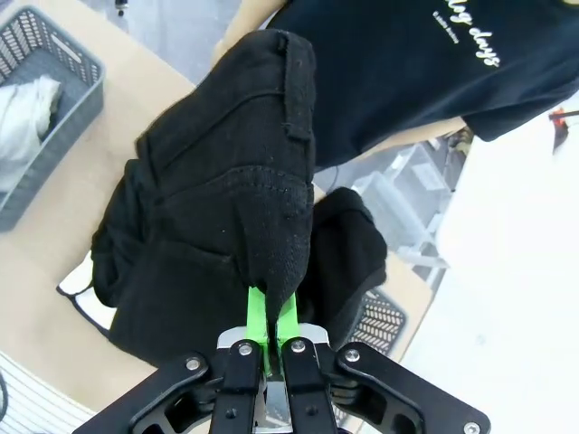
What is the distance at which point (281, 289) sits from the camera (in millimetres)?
126

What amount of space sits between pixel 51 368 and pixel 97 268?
8.85 inches

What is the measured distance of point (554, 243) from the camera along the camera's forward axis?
1.425 m

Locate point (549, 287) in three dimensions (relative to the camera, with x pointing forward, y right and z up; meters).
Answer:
(1.315, 1.358, -0.326)

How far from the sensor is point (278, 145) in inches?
5.06

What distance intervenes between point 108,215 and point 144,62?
28.2 centimetres

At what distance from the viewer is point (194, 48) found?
1.393m

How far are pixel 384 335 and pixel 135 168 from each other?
1.760 ft

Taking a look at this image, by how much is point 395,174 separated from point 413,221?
0.991ft

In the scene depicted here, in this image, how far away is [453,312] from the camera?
1767 mm

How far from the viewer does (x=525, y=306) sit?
1.387 m

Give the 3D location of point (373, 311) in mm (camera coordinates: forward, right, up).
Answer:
(663, 176, -183)

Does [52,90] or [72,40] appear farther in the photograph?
[52,90]

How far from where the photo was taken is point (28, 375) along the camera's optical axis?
0.399 metres

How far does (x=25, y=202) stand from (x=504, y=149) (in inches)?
53.56

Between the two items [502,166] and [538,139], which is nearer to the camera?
[502,166]

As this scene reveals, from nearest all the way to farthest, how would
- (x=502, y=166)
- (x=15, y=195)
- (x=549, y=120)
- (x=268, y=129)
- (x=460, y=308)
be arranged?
(x=268, y=129), (x=15, y=195), (x=502, y=166), (x=549, y=120), (x=460, y=308)

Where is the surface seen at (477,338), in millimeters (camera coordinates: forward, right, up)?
(1519, 1022, -621)

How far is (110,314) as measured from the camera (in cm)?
44.8

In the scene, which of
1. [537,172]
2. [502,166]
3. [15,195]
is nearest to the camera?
[15,195]

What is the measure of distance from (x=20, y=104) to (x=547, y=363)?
193.9 cm

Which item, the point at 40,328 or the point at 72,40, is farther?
the point at 40,328

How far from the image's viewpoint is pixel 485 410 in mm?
1206
